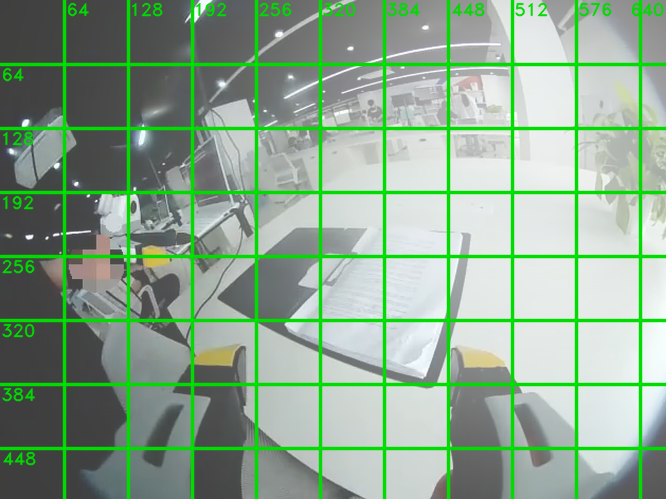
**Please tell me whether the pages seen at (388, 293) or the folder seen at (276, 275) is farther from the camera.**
folder

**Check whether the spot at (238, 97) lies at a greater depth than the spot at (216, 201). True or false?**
True.

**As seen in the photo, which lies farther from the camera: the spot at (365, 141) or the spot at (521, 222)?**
spot at (365, 141)

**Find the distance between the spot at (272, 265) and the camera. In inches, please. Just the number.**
20.6

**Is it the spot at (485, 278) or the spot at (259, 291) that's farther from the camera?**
spot at (259, 291)

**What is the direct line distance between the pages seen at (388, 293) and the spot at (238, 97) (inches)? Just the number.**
213.8

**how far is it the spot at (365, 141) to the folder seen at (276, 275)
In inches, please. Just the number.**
103.4

